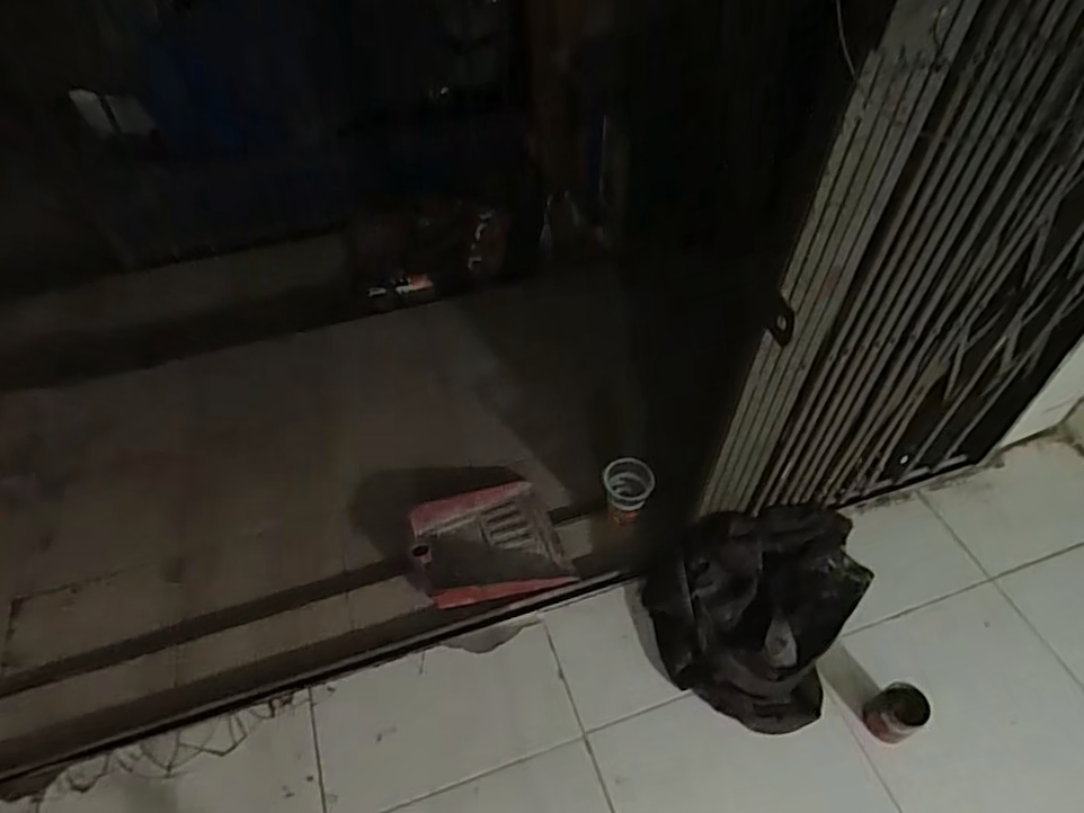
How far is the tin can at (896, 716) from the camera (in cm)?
106.1
